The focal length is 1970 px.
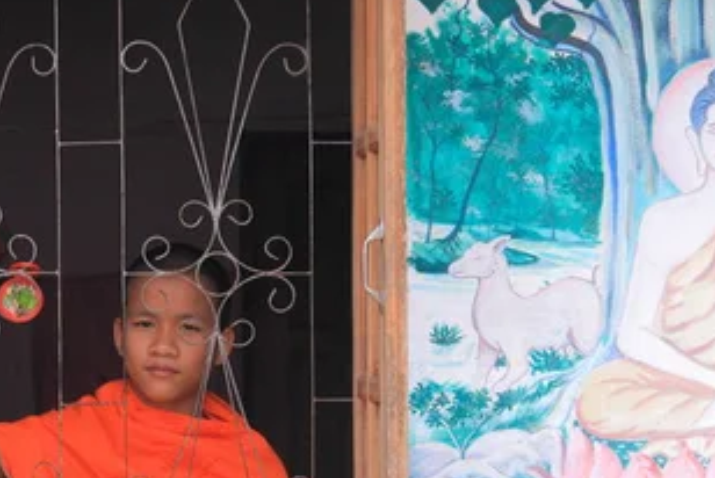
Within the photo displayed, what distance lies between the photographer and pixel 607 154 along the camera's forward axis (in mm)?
4107

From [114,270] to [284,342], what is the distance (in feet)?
1.30

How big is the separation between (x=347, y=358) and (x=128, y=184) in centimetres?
60

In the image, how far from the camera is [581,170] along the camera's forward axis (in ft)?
13.5

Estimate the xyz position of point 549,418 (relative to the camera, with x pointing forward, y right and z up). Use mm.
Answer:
(4093, 398, -373)

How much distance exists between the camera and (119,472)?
4210 millimetres

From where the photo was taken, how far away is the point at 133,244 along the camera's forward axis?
4.24 metres

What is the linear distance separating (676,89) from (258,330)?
3.35 feet

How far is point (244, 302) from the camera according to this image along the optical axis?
4.23 metres

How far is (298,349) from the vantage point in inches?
167

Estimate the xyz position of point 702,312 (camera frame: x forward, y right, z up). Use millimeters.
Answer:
(4123, 720, -153)

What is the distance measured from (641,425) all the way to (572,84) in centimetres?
72

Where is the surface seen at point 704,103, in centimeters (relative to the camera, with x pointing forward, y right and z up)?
(413, 73, 28)

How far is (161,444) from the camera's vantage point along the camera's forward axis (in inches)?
167

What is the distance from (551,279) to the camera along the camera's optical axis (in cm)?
409

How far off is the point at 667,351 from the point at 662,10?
28.1 inches

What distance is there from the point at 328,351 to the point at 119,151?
0.62 metres

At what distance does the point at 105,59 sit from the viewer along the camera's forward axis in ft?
14.0
